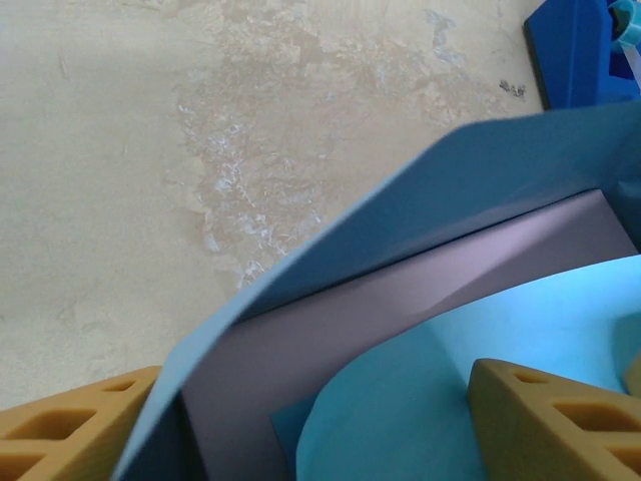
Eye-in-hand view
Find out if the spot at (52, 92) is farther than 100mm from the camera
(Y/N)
Y.
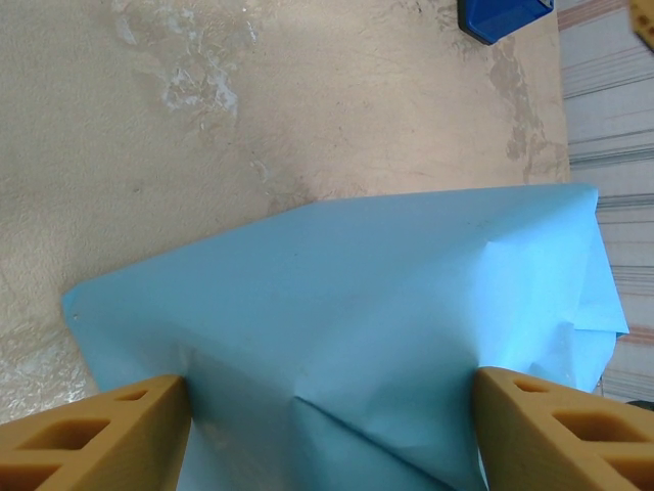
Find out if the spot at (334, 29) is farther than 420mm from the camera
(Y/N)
N.
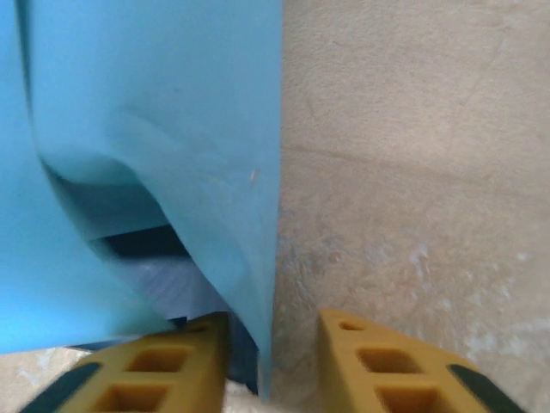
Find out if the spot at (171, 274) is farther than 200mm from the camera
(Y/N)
N.
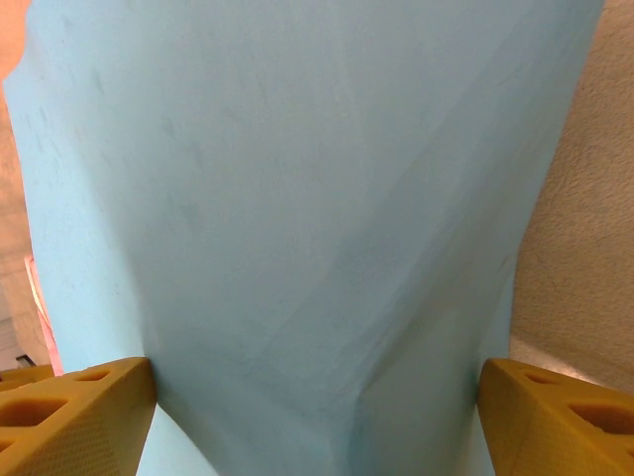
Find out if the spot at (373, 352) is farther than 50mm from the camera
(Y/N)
Y.
